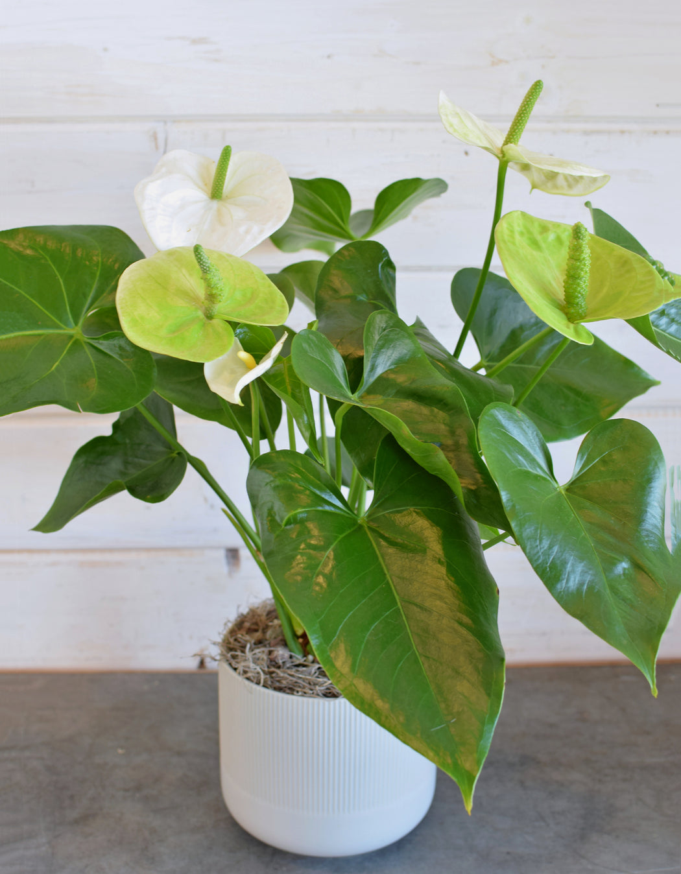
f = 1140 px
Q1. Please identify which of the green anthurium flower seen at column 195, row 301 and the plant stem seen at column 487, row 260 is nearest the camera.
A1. green anthurium flower

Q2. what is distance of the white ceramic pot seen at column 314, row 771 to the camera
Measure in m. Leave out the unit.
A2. 0.764

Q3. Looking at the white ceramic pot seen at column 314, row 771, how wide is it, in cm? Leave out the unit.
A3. 15.0

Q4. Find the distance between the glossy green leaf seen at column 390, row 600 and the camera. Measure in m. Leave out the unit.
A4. 0.614

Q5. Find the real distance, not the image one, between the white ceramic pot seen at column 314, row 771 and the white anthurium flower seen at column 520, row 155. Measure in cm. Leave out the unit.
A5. 42.2

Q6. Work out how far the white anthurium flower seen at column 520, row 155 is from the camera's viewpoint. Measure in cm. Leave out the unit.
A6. 69.1

